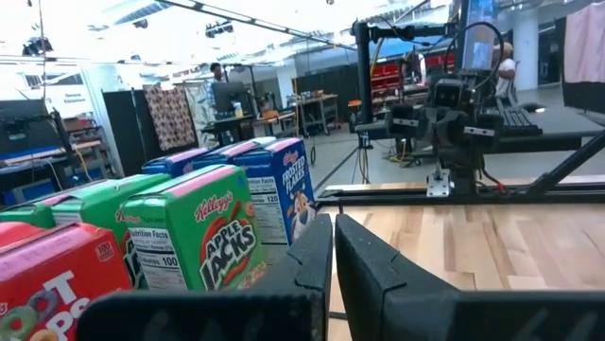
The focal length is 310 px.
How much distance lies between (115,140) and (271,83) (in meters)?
2.785

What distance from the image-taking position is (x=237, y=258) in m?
0.224

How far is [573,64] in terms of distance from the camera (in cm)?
540.7

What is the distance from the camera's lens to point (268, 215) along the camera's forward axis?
28.2 centimetres

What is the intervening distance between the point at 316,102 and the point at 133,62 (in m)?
3.256

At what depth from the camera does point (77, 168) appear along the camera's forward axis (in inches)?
120.00

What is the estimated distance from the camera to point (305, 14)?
5.337 metres

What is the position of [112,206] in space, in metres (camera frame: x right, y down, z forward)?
(-0.134, 0.023, 0.211)

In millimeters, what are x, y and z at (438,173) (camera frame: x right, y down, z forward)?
(371, 1, 853)

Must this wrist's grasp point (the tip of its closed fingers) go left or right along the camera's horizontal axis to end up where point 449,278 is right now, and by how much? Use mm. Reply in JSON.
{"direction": "right", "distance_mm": 214}

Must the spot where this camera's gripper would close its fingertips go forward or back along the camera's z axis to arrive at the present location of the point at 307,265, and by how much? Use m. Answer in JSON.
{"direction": "back", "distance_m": 0.042}

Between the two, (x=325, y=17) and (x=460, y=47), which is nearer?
(x=460, y=47)

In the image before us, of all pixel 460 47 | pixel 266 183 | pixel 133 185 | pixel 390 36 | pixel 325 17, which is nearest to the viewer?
pixel 133 185

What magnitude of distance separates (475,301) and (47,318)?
15.0 centimetres

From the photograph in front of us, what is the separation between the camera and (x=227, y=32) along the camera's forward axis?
5.376 m

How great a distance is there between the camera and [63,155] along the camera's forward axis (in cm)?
286.6

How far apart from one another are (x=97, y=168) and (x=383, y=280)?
5724mm

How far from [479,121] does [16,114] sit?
345.9 centimetres

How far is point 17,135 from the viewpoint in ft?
8.392

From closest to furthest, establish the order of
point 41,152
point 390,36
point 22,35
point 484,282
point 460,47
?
point 484,282 → point 460,47 → point 390,36 → point 41,152 → point 22,35

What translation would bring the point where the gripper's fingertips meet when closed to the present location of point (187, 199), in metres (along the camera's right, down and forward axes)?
(-0.083, -0.003, 0.081)

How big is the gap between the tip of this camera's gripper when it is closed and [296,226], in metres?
0.190

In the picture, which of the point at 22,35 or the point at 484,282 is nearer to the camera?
the point at 484,282

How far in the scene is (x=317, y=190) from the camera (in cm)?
381.2

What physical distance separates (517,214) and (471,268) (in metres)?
0.234

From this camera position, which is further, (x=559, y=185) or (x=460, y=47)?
(x=460, y=47)

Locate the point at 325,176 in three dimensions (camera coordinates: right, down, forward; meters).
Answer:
(0.286, 0.044, 4.281)
